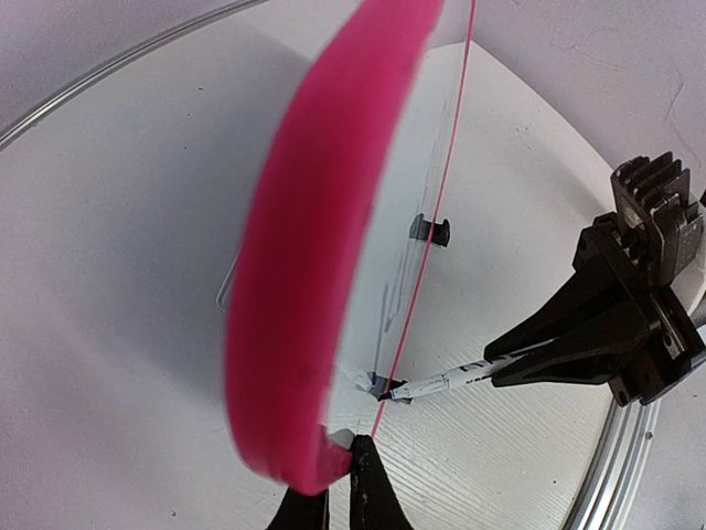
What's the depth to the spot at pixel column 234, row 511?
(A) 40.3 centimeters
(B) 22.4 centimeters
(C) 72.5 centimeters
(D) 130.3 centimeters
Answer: B
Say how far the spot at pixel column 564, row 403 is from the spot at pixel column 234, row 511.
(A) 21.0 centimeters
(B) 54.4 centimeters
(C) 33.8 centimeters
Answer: C
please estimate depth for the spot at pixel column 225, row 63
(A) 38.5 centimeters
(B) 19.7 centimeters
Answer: A
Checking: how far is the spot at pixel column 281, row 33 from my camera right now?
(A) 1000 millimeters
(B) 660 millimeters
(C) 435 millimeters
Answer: C
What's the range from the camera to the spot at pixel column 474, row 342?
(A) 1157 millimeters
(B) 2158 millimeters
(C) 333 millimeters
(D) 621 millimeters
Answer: C
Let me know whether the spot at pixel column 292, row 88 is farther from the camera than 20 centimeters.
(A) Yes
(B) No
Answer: A
